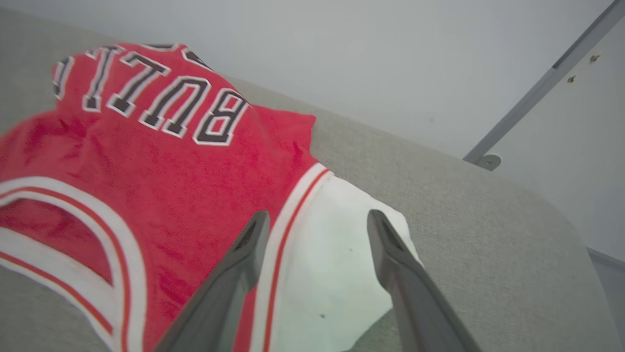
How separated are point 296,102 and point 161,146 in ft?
0.612

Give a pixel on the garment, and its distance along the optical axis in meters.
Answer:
[161, 161], 0.173 meters

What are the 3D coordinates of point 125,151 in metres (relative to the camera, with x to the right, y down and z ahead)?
(-0.131, -0.017, 0.168)

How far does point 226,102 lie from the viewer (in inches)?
8.25

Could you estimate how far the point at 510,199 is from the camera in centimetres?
28.3

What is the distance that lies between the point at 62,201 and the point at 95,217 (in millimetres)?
25

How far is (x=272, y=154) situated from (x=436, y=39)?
31.5 cm

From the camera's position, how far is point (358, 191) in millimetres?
201

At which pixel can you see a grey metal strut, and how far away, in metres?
(542, 83), 0.380 metres

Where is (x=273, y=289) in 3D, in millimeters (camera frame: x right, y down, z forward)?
(-25, 78, 165)

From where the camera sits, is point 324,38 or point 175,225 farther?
point 324,38

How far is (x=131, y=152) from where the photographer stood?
0.169 metres

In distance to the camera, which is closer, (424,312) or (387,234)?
(424,312)

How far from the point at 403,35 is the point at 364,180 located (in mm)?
250

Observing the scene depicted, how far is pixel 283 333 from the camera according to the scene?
0.156 metres

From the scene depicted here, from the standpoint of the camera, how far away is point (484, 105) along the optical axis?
0.406 m

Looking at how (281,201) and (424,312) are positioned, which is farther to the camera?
(281,201)

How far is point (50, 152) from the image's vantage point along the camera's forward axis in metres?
0.164

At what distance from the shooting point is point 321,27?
1.210 feet
